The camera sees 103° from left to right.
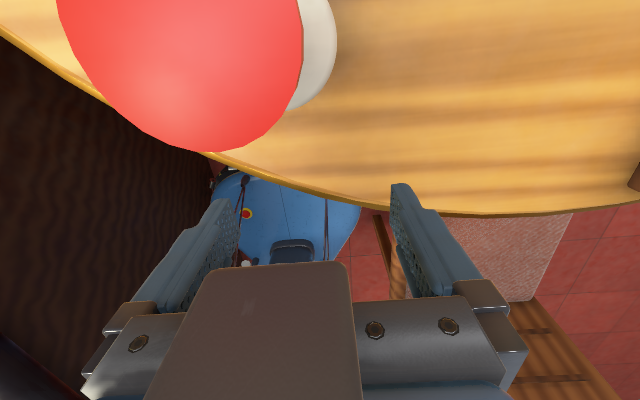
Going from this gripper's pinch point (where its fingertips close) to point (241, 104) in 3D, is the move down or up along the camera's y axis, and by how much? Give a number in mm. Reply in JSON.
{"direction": "up", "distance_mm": 26}

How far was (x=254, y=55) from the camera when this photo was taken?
47mm

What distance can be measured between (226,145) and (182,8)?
0.082 ft

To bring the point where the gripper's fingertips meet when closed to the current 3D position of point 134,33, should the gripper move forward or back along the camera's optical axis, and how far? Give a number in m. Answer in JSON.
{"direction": "back", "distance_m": 0.114}

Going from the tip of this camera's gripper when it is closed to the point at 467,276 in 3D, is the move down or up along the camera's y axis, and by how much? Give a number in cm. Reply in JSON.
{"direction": "down", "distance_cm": 1.9}

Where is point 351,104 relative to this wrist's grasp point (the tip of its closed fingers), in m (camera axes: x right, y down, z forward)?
(0.036, -0.098, 0.089)

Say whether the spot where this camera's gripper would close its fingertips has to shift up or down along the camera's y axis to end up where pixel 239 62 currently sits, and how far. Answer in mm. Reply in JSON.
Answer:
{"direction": "up", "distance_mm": 31}

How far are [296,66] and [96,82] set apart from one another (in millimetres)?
40

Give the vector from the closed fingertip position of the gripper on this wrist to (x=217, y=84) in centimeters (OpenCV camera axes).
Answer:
(-1.4, -2.8, -11.0)

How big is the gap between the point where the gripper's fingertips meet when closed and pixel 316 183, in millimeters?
136

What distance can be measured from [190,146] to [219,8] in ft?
0.093

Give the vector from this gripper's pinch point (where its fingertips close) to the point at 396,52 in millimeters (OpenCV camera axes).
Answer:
(72, -136, 67)

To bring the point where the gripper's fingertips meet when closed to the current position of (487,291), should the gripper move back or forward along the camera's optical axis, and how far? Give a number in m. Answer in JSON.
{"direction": "back", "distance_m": 0.079}

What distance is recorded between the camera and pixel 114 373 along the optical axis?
0.061 meters

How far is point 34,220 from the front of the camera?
45.8 centimetres

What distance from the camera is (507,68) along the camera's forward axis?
0.231 meters

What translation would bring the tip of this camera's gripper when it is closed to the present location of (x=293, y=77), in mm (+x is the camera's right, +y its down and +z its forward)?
(0, -31, -107)

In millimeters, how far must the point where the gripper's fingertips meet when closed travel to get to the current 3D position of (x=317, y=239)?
875

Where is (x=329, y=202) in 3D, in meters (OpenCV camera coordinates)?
(0.034, 0.009, 0.931)

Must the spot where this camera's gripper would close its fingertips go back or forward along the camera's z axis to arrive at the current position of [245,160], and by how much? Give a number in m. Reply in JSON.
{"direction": "forward", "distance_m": 0.119}
